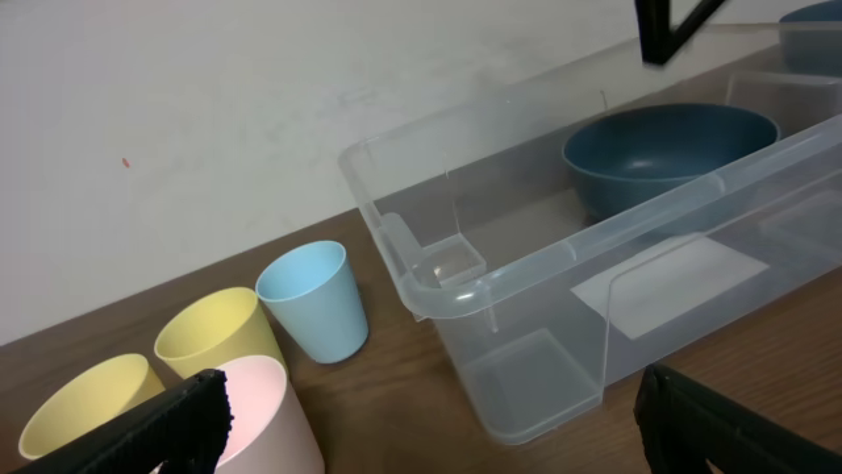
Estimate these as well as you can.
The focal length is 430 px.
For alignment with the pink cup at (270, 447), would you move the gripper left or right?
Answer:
For the pink cup at (270, 447), it's left.
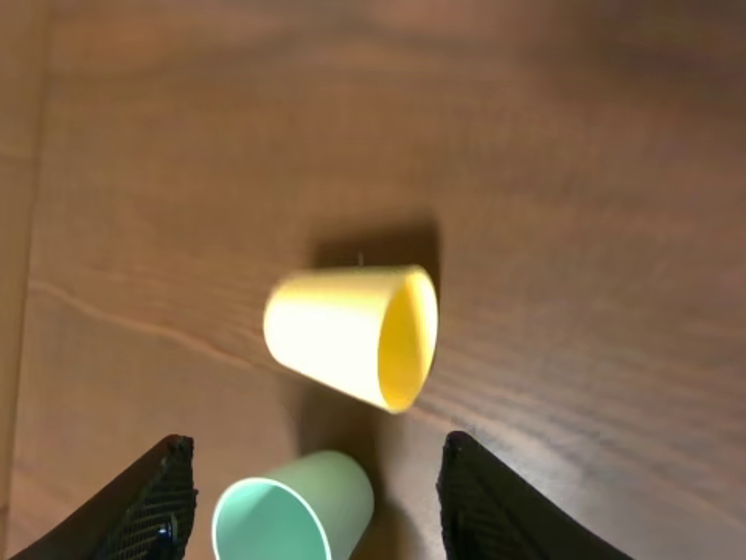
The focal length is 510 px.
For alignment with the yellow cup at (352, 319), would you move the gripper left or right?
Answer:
For the yellow cup at (352, 319), it's right.
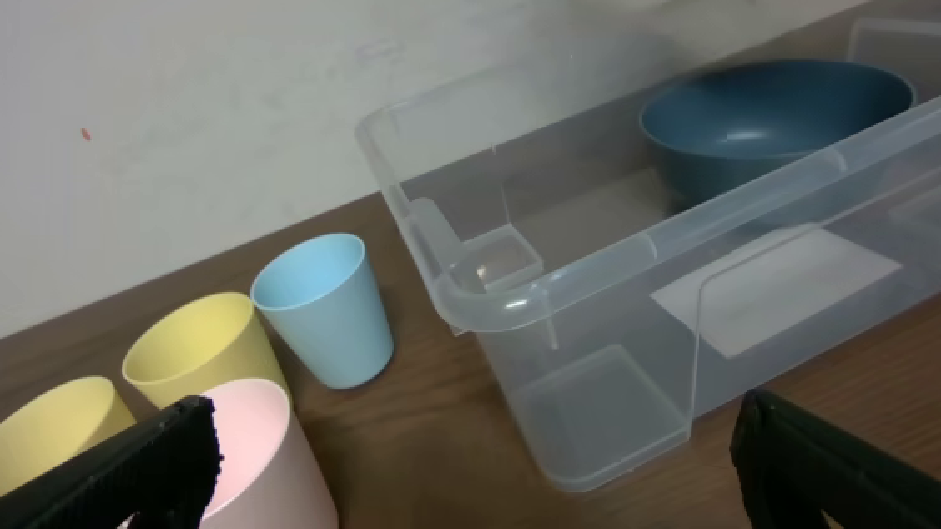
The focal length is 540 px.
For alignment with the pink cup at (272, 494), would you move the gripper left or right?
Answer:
For the pink cup at (272, 494), it's left.
